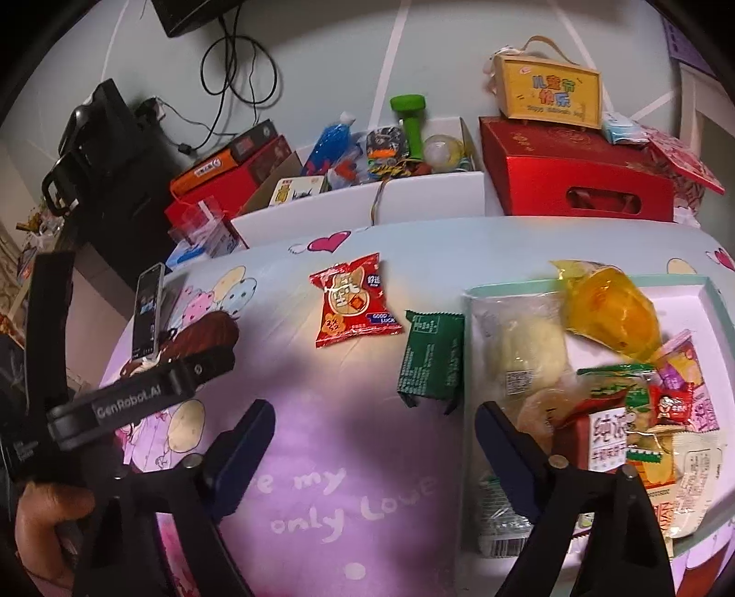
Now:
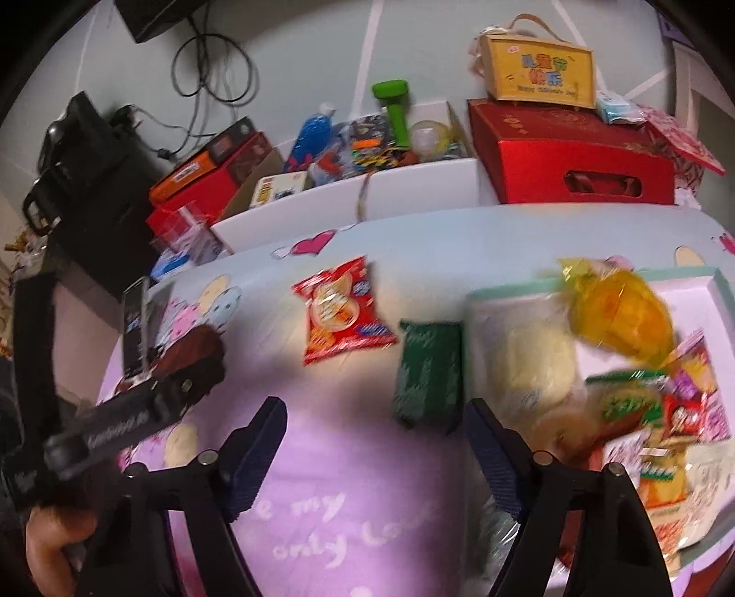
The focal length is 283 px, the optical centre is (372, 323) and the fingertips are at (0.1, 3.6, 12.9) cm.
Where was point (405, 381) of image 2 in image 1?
[409, 363]
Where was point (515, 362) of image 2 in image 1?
[510, 349]
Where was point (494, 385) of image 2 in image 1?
[490, 369]
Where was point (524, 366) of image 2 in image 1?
[518, 353]
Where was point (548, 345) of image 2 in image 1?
[540, 335]
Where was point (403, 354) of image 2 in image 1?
[408, 339]
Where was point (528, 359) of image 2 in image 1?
[521, 347]
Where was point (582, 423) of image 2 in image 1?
[570, 403]
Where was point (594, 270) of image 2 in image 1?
[585, 271]
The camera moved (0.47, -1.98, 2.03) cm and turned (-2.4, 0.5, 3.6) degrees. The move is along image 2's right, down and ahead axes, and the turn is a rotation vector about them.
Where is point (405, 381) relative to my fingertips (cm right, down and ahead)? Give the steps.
Same point in image 1: (409, 363)
Lens distortion: small
With the camera's turn undone = (409, 363) rotated by (2.4, -0.5, -3.6) degrees = (408, 349)
Disparity in y = 349 - 381 = -32 px
Pixels from centre = 349 - 323 = 26 px
Depth = (focal length × move down - pixels from centre × move ahead) / disparity = (283 × (-1.98) - 26 × 2.03) / (-32) = (-560.34 - 52.78) / (-32) = -613.12 / (-32) = 19.2 cm
Right of the camera = (x - centre x) × depth / focal length = (405 - 372) × 19.2 / 283 = 2.2 cm
Down from the camera = (y - centre y) × depth / focal length = (381 - 323) × 19.2 / 283 = 3.9 cm
Offset = (right, down, depth) - fingertips = (2.2, 3.9, 19.2) - (0.1, 3.6, 12.9) = (2.1, 0.3, 6.3) cm
Would closing now pinch that exact spot? no
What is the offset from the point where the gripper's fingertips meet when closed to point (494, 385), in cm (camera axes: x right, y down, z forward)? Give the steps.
Same point in image 1: (490, 369)
Lens distortion: small
With the camera's turn undone = (490, 369) rotated by (2.4, -0.5, -3.6) degrees = (489, 349)
Disparity in y = 349 - 385 = -36 px
Pixels from centre = 349 - 323 = 26 px
Depth = (focal length × move down - pixels from centre × move ahead) / disparity = (283 × (-1.98) - 26 × 2.03) / (-36) = (-560.34 - 52.78) / (-36) = -613.12 / (-36) = 17.0 cm
Right of the camera ≈ 8.0 cm
Down from the camera ≈ 4.1 cm
Offset = (right, down, depth) - fingertips = (8.0, 4.1, 17.0) - (0.1, 3.6, 12.9) = (7.9, 0.5, 4.1) cm
Would closing now pinch that exact spot? no
